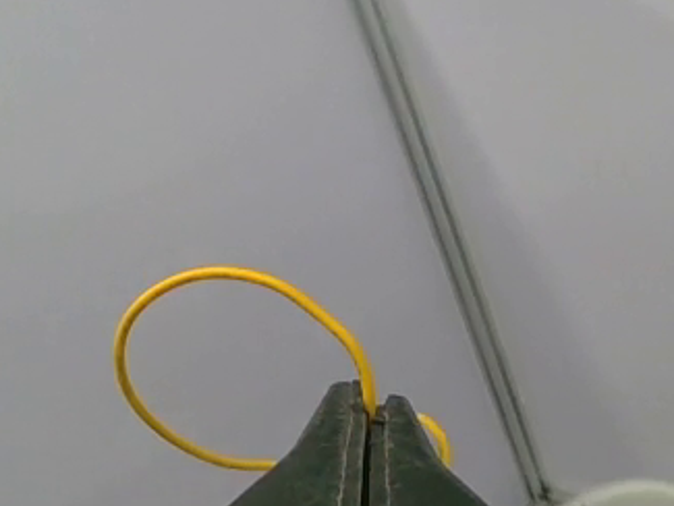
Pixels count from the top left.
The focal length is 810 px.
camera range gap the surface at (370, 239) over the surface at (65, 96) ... 18.7 cm
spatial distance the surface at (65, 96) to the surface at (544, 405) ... 71.8 cm
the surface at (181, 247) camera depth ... 90.2 cm
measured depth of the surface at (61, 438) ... 83.1 cm
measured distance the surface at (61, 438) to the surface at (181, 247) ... 23.5 cm
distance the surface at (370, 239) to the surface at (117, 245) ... 31.7 cm
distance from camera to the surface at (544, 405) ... 110.2 cm
